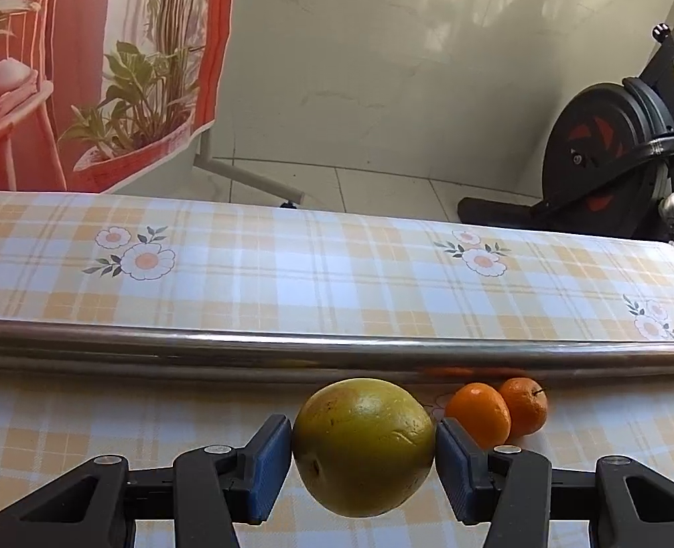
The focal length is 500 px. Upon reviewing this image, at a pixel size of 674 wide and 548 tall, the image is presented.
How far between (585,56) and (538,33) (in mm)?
189

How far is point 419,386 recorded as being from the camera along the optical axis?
0.296 m

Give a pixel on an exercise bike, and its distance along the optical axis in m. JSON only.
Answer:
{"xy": [625, 151], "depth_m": 1.046}

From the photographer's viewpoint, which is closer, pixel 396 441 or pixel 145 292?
pixel 396 441

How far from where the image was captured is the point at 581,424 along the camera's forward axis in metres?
0.297

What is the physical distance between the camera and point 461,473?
0.103 meters

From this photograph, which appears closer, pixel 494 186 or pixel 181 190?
pixel 181 190

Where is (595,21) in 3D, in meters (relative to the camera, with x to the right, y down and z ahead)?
(0.769, -0.782, 1.237)

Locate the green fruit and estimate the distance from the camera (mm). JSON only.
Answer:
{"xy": [364, 446], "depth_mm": 126}

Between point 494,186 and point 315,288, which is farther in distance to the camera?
point 494,186

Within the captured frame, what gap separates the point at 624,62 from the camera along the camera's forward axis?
132.2 centimetres

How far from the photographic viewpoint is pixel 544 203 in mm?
1348

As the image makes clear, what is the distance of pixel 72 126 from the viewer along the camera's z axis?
723 millimetres

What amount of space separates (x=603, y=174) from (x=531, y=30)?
19.36 inches

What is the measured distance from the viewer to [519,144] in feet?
4.913

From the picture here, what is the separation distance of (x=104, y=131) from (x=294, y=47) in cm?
59.9

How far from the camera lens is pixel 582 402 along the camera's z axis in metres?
0.311

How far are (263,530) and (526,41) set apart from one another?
4.747ft

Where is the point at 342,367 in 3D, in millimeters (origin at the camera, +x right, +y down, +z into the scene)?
(3, 52, 276)
